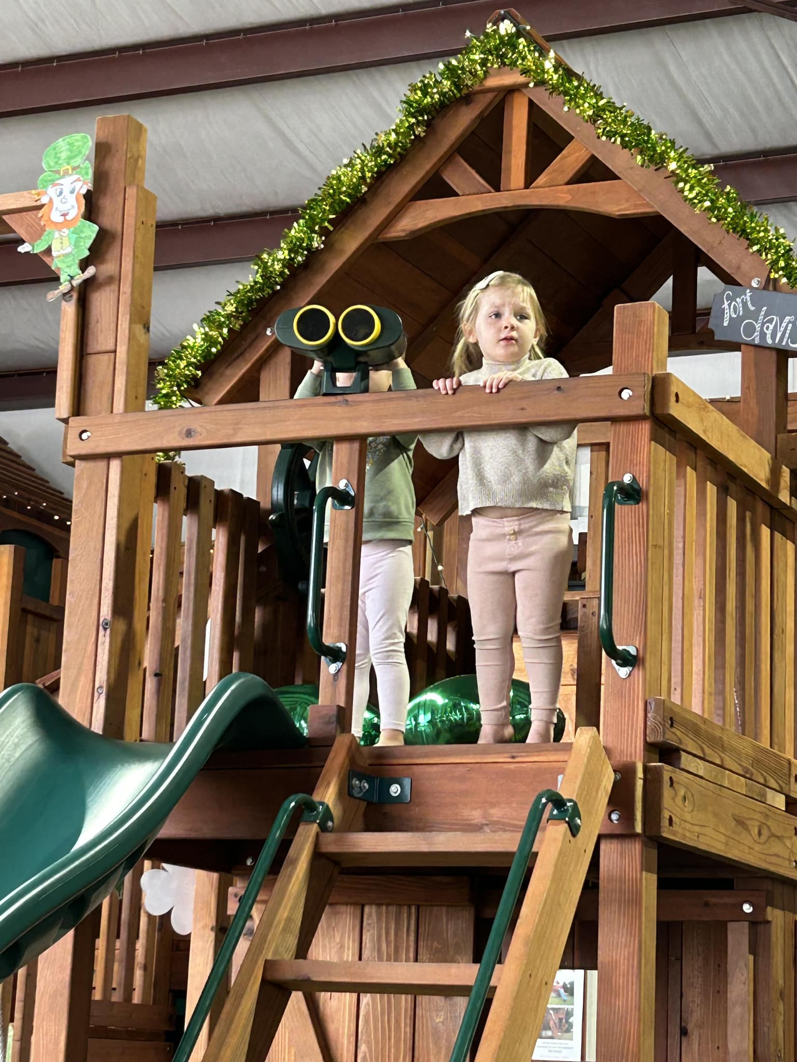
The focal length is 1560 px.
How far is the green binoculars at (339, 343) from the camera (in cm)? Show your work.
Opposite edges: (276, 338), (406, 338)
Actual span ≈ 31.9 cm
Span in pixels = 406 - 276 = 130 px
Depth = focal length · actual span / span in pixels = 1560 · 31.9 / 130 = 382.8 cm
